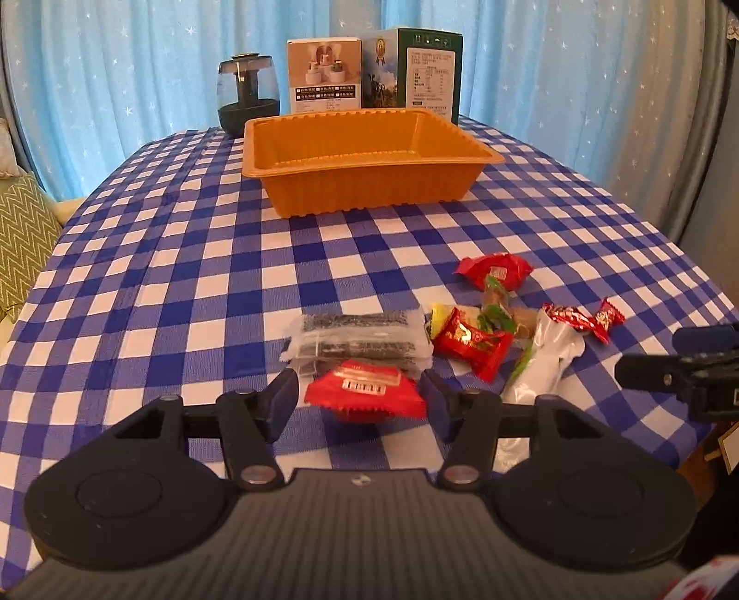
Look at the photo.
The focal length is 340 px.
Camera-to-white box @ (324, 73) range? 531 millimeters.
From where this photo was taken, how far away is the dark jar @ (248, 99)? 577 millimeters.
Quick one: the white pouch @ (545, 364) nearer the lens than the green box @ (429, 73)? Yes.
I'd like the distance from the camera to the red packet @ (365, 393). 133 millimeters.
I need to know which of the spot at pixel (326, 40) and the spot at pixel (469, 435) is farther from the camera. The spot at pixel (326, 40).
Give the 3D distance separating the dark jar @ (248, 99) and the white box @ (324, 73). 161 millimeters.
